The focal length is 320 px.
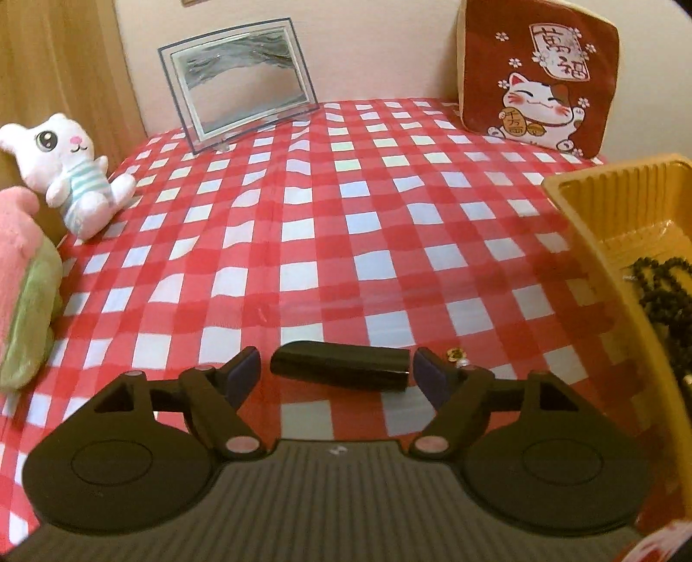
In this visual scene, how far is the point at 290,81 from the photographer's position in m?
0.45

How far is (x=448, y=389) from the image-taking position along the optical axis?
0.10 metres

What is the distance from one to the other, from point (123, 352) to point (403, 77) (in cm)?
59.7

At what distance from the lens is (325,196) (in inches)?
12.17

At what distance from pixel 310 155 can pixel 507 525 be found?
392mm

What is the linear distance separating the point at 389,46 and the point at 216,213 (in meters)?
0.44

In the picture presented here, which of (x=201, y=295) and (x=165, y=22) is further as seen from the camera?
(x=165, y=22)

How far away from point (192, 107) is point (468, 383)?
46.4 cm

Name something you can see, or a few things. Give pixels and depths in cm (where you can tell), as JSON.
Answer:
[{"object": "red cat cushion", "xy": [536, 73], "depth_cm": 31.5}, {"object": "black oblong case", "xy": [342, 366], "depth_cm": 15.9}, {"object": "orange ribbed tray", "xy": [604, 225], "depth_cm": 21.7}, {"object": "small gold earring", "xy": [454, 355]}, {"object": "pink plush", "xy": [16, 285]}, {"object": "white plush toy", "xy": [68, 172], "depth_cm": 24.3}]

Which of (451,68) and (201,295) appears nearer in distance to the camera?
(201,295)

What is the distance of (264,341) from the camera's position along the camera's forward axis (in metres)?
0.20

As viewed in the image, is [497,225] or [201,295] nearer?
[201,295]

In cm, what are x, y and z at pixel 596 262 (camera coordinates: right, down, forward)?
(16.3, -0.7, 15.5)

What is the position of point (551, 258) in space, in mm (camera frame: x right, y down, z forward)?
(181, -13, 230)

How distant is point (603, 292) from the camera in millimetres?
181

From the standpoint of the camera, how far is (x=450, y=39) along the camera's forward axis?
1.484 feet

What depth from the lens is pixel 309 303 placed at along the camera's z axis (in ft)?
0.72

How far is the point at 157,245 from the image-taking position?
0.28 metres
